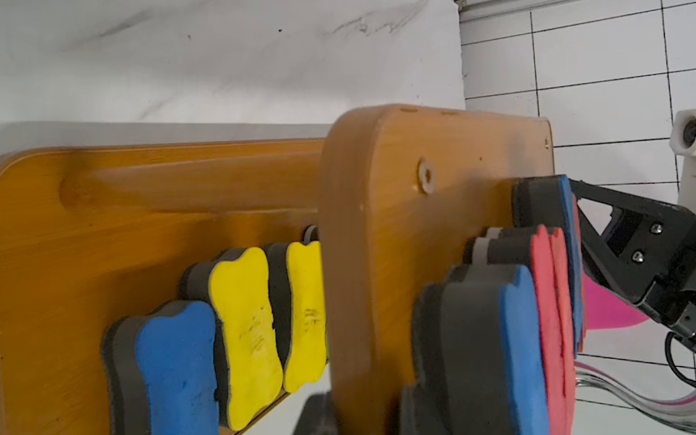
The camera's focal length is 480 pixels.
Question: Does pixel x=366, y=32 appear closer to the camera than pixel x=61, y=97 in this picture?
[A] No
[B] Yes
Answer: [A] No

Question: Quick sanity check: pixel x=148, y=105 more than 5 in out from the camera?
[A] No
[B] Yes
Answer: [B] Yes

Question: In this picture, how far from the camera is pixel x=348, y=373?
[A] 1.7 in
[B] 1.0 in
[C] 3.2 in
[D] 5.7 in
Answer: [C] 3.2 in

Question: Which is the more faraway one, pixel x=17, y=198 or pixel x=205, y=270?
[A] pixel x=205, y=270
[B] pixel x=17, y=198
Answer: [A] pixel x=205, y=270

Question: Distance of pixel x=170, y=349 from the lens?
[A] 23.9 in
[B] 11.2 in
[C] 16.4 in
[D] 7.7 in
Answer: [D] 7.7 in

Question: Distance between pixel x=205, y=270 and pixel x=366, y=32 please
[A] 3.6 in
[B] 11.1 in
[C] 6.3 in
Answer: [B] 11.1 in

